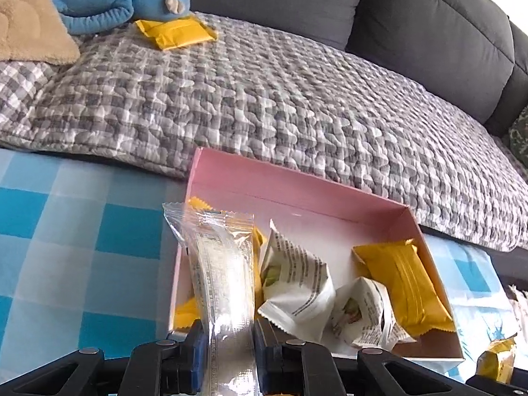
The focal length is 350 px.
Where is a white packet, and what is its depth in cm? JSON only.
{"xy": [297, 285], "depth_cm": 24.5}
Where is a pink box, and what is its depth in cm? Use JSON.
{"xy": [328, 217], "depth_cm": 38.4}
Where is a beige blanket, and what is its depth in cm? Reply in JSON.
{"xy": [4, 11], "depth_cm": 32.4}
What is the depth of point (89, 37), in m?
0.47
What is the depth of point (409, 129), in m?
0.47
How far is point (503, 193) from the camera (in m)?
0.50
